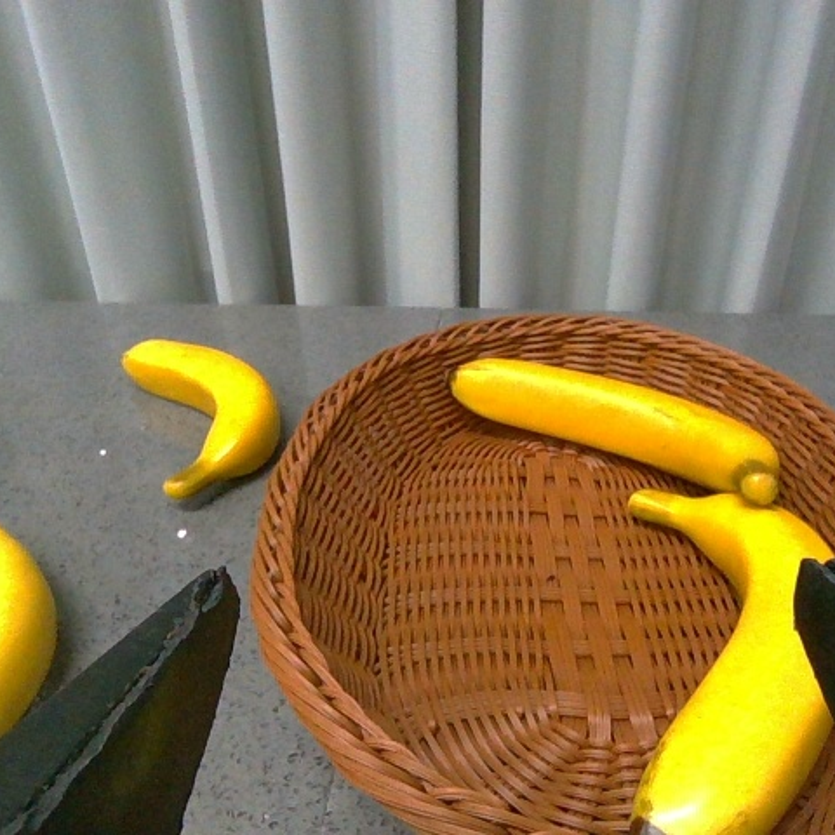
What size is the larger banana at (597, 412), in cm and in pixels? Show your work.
Physical size ≈ 17.4 cm
Edge pixels: (458, 367), (778, 470)
Size in pixels = √((778 - 458)² + (470 - 367)²) = 336 px
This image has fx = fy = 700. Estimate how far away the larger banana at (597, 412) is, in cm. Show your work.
Depth = focal length · physical size / size in pixels = 700 · 17.4 / 336 = 36.2 cm
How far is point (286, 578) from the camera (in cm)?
23.9
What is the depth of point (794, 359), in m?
0.540
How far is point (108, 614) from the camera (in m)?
0.308
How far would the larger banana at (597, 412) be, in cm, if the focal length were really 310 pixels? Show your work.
Depth = focal length · physical size / size in pixels = 310 · 17.4 / 336 = 16.1 cm
